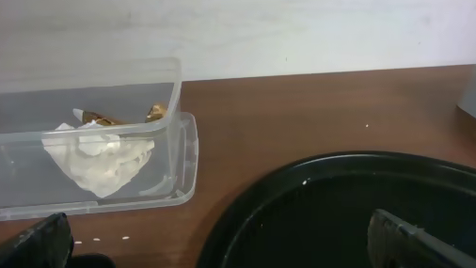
* **remaining stroke from fingertips to the shallow black tray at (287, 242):** 5.2 in
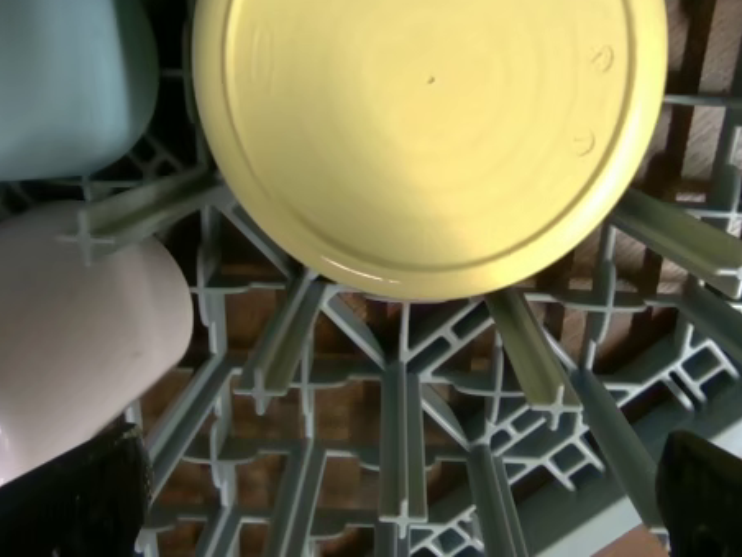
* **remaining stroke from fingertips to the yellow bowl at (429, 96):** 1.6 in
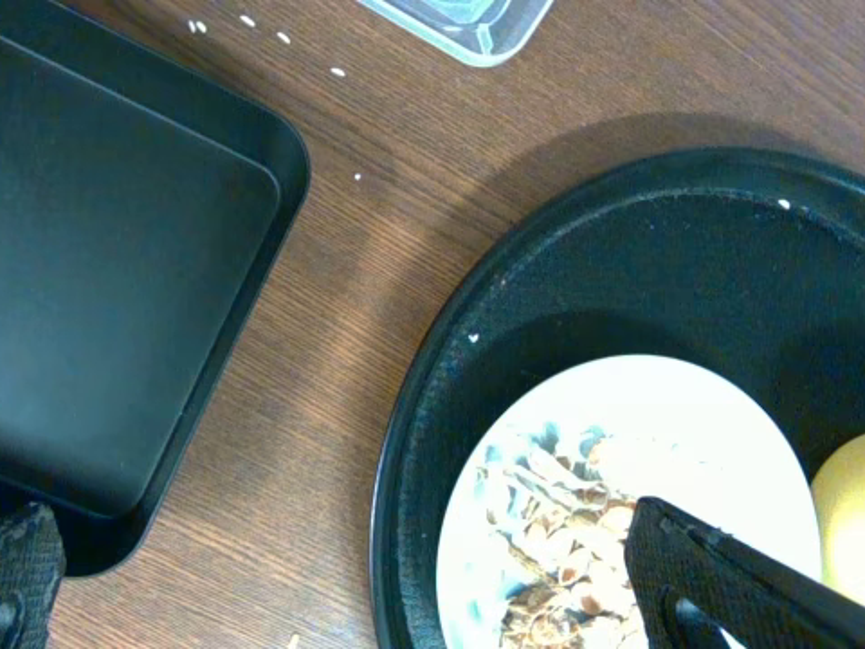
* **remaining stroke from fingertips to the shallow black tray at (665, 264):** 8.0 in
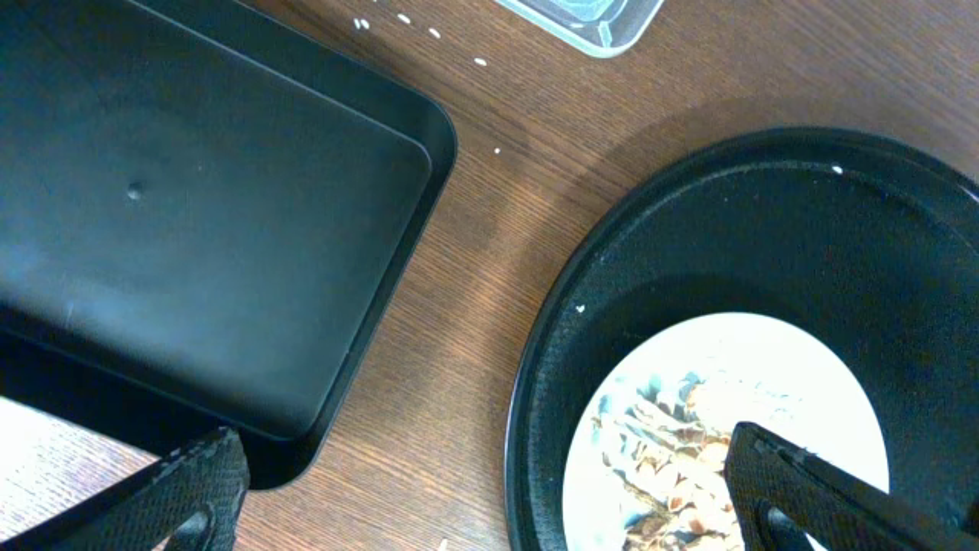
* **remaining stroke from fingertips to the shallow black tray at (753, 231):** 7.9 in
